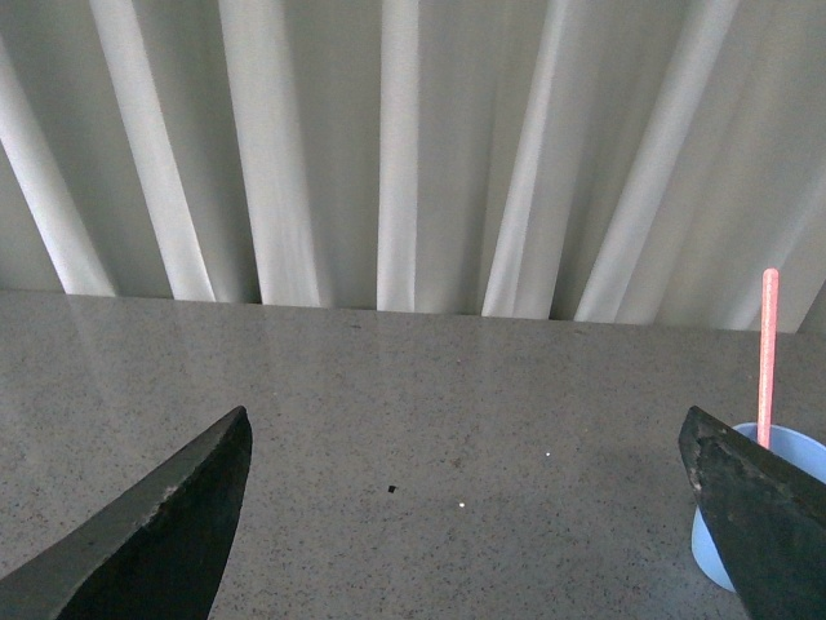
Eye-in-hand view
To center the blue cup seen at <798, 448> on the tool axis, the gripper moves 9.8in right and 7.0in down.
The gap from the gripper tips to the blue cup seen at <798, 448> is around 13.9in.
